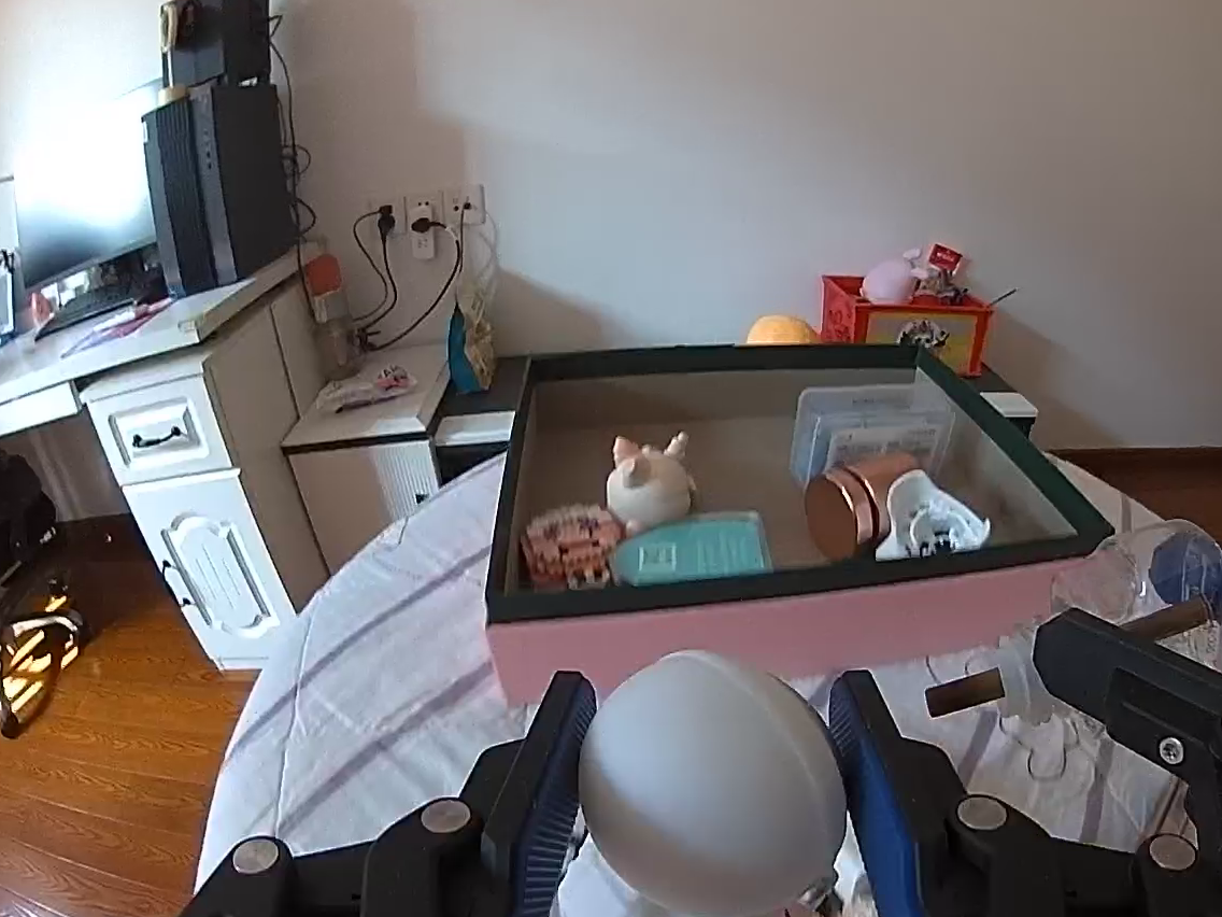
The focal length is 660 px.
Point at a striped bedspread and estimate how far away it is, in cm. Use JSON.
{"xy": [378, 705], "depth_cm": 25.2}
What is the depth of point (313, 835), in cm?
19.6
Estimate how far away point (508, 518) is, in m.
0.289
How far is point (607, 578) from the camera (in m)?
0.299
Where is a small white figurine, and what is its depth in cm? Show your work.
Position in the image: (653, 492)
Edges: (606, 487), (692, 480)
Apparent size = √((692 − 606)² + (487 − 480)²) = 86 px
Physical size ≈ 4.1 cm
Distance from the camera = focal length × physical size / apparent size = 660 × 4.1 / 86 = 31.5 cm
